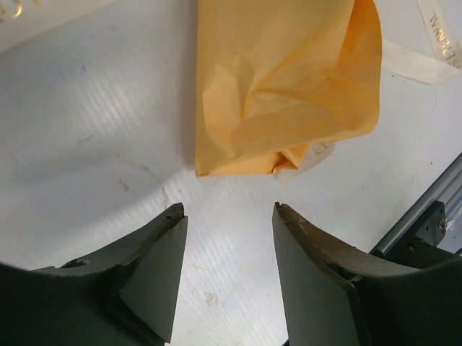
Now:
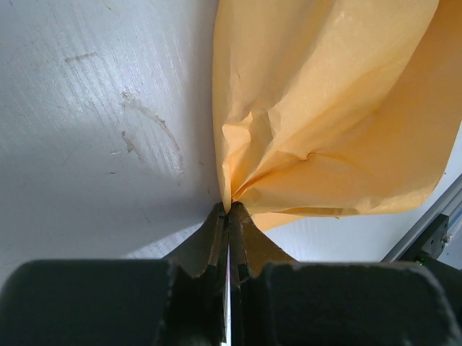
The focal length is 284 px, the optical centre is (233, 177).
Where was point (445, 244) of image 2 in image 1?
[447, 229]
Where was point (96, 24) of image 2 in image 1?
[94, 118]
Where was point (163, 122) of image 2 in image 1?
[147, 168]
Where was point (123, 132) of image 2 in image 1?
[120, 179]
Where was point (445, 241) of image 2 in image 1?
[443, 226]
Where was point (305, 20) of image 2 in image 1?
[231, 89]
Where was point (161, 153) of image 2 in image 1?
[148, 188]
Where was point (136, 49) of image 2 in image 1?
[121, 127]
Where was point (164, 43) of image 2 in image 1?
[140, 119]
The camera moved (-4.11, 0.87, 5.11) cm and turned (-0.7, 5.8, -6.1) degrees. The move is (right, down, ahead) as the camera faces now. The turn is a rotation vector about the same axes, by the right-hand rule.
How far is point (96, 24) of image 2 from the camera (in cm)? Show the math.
Match in image 1: (94, 118)
Lens distortion: small
Without the rotation = (94, 118) rotated by (0.7, -5.8, 6.1) degrees = (64, 94)
Parallax in y = 94 − 24 = 70 px
Pixels from centre = 94 − 177 = -83 px
Depth = (focal length × move down − pixels from centre × move ahead) ÷ parallax = (284 × 0.87 − (-83) × 5.11) ÷ 70 = (247.08 − (-424.13)) ÷ 70 = 671.21 ÷ 70 = 9.6 cm
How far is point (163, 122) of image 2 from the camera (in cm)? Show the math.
Match in image 1: (147, 168)
Lens distortion: small
Without the rotation = (147, 168) rotated by (0.7, -5.8, 6.1) degrees = (116, 153)
Parallax in x = 116 − 163 = -47 px
Pixels from centre = 116 − 233 = -117 px
Depth = (focal length × move right − pixels from centre × move ahead) ÷ parallax = (284 × (-4.11) − (-117) × 5.11) ÷ (-47) = (-1167.24 − (-597.87)) ÷ (-47) = -569.37 ÷ (-47) = 12.1 cm
